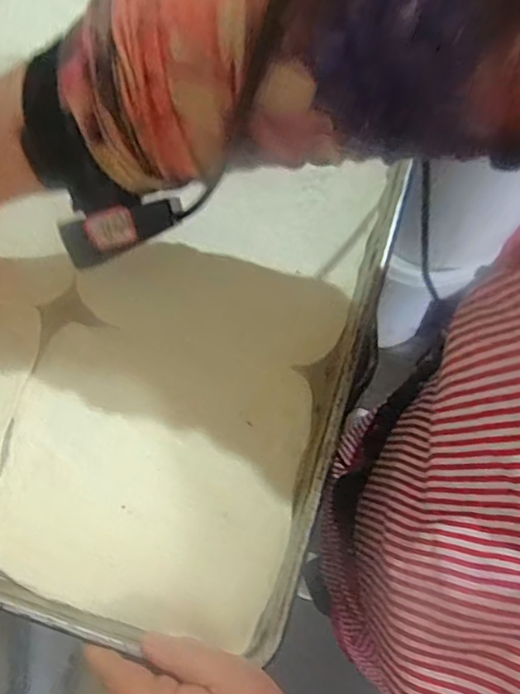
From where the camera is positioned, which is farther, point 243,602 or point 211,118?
point 243,602

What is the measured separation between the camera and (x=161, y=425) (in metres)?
0.338

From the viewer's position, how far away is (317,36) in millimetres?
243

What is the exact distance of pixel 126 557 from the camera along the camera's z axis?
298 mm

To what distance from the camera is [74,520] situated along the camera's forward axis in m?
0.301

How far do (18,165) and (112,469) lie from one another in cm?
17.9

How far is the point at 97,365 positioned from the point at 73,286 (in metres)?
0.061

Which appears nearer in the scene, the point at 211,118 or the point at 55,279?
the point at 211,118

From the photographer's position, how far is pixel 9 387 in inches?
13.30

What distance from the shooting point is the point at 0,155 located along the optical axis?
0.286m

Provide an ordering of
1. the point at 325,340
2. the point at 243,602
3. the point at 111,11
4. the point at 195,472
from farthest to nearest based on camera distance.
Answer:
1. the point at 325,340
2. the point at 195,472
3. the point at 243,602
4. the point at 111,11

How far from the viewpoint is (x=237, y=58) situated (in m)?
0.250

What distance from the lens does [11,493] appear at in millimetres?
301

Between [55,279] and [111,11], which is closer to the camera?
[111,11]

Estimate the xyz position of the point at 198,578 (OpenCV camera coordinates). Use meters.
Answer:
(-0.036, 0.140, 0.298)

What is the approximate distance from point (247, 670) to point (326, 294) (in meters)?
0.241

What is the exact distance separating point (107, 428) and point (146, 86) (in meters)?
0.187

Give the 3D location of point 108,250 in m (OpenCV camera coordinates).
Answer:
(-0.092, -0.054, 0.321)

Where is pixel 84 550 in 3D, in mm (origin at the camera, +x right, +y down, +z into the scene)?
(-107, 125, 296)

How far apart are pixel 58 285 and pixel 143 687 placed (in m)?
0.266

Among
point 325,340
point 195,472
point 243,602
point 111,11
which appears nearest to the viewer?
point 111,11

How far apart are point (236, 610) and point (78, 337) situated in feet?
0.676

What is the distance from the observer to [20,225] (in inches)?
15.02
